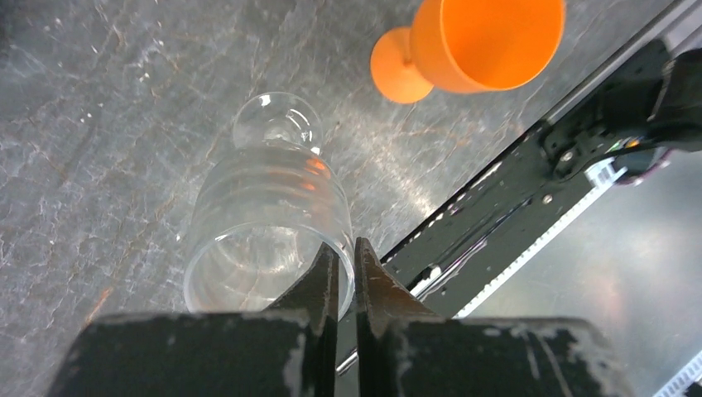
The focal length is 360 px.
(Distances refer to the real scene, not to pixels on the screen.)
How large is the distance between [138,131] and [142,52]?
6.9 cm

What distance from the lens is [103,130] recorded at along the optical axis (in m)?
0.317

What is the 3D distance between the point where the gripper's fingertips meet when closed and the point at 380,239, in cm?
24.9

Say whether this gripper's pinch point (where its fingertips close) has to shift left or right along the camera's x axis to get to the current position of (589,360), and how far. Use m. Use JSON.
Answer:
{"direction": "right", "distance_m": 0.022}

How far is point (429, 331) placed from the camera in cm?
3.3

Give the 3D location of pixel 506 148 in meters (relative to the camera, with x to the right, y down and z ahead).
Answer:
(0.172, -0.059, 0.410)

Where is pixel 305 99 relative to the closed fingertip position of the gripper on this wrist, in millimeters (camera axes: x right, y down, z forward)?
(-49, -117, 201)

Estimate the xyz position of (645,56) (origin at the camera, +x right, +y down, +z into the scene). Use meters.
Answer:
(0.344, -0.171, 0.422)

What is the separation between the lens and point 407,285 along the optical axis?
0.412 meters

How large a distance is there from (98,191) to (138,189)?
34mm

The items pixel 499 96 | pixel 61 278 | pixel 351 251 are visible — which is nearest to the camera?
pixel 351 251

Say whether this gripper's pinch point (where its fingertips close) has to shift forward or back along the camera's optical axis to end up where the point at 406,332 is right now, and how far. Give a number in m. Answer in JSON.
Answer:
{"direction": "back", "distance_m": 0.116}

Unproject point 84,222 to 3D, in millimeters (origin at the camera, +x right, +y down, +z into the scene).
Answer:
(-252, 22, 326)

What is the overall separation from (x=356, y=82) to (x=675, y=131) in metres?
0.301

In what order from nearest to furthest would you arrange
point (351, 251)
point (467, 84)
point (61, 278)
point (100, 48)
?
point (351, 251) < point (467, 84) < point (100, 48) < point (61, 278)

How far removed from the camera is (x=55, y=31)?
0.296 m

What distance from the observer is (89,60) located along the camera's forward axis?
0.305 meters

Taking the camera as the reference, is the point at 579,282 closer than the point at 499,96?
No

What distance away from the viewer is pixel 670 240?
0.493 metres

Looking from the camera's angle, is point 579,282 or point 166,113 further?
point 579,282

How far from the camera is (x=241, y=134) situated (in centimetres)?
34.3

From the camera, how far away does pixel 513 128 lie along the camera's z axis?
408 mm

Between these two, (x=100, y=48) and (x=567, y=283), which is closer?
(x=100, y=48)

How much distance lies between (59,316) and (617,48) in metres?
0.665

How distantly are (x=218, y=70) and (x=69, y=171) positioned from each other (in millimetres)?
160

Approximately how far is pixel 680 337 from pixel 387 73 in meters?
0.591

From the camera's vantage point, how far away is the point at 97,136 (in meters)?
0.316
